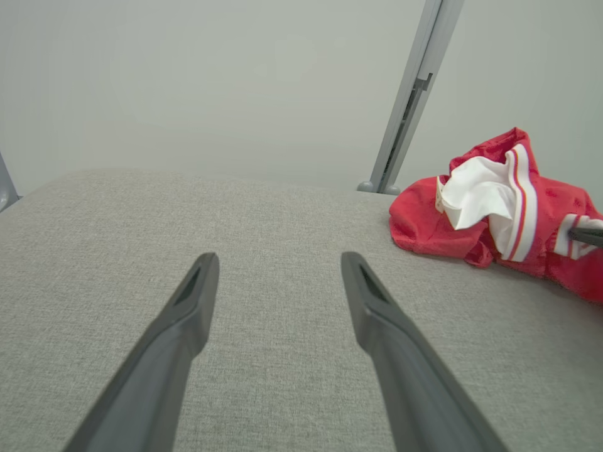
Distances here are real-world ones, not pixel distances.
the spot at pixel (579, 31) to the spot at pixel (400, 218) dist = 66.7 cm.
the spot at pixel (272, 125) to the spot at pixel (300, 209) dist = 41.7 cm.
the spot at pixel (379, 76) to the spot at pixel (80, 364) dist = 71.2 cm.
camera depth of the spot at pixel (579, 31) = 63.0 cm.
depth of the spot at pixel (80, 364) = 18.0 cm.
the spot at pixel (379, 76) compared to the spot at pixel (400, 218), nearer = The spot at pixel (400, 218).
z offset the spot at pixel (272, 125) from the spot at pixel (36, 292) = 51.0 cm.
